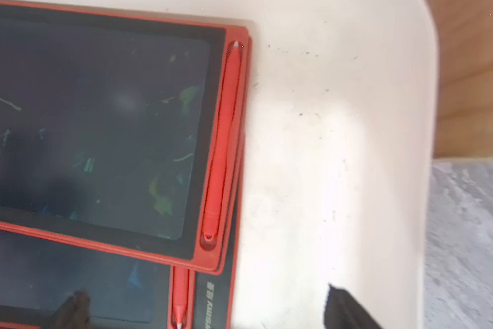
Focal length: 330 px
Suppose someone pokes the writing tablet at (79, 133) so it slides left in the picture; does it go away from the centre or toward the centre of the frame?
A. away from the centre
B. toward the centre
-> A
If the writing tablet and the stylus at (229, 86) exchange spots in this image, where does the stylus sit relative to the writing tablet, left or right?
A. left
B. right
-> A
